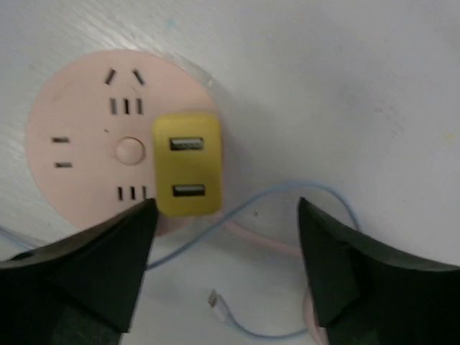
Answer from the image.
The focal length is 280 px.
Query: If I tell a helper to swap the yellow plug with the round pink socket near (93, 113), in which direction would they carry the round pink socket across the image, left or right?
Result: right
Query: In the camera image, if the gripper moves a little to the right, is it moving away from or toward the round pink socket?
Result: away from
